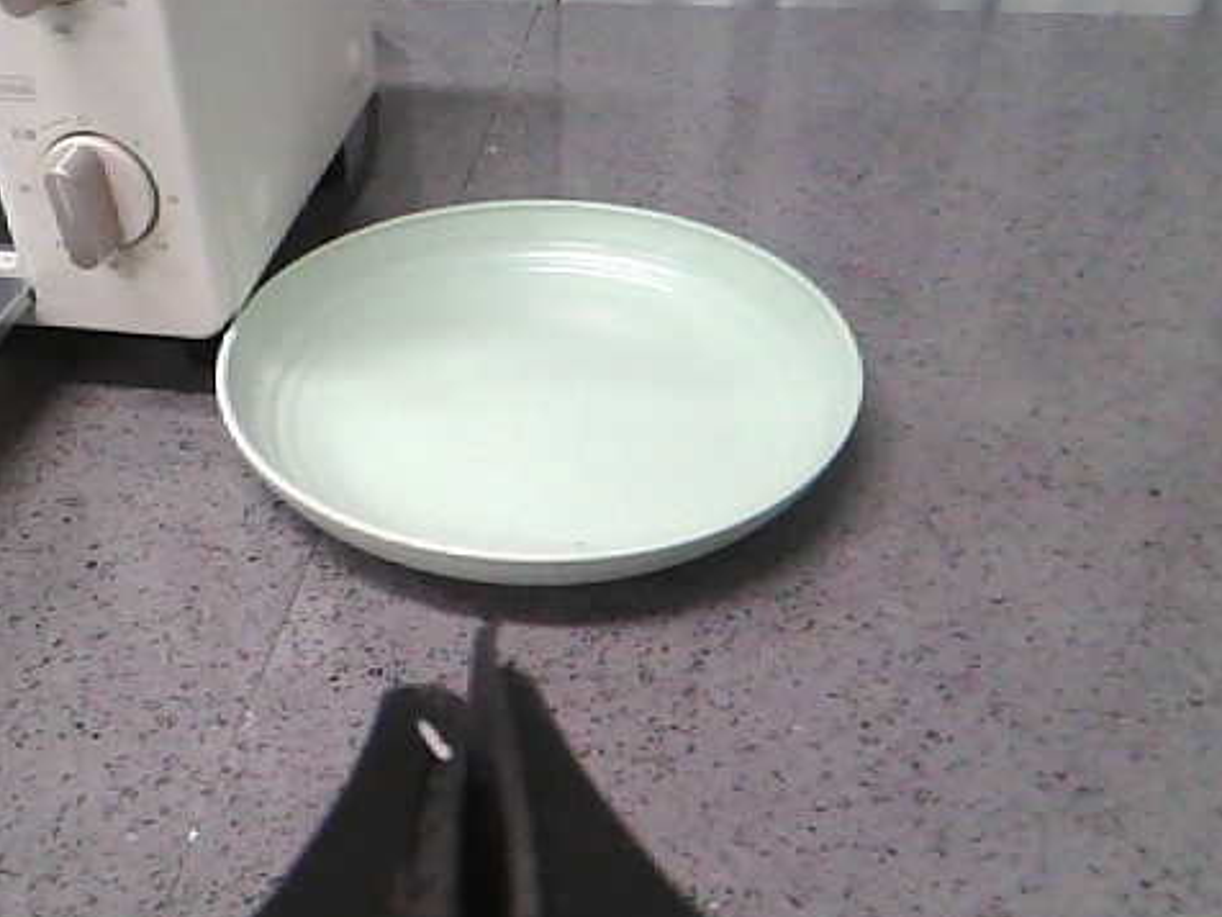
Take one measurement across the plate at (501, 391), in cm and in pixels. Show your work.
Real size ≈ 18.7 cm
Edge pixels: (219, 393), (861, 393)
Size in the image = 861 − 219 = 642 px
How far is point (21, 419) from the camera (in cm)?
41.8
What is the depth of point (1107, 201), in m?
0.51
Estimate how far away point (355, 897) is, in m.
0.08
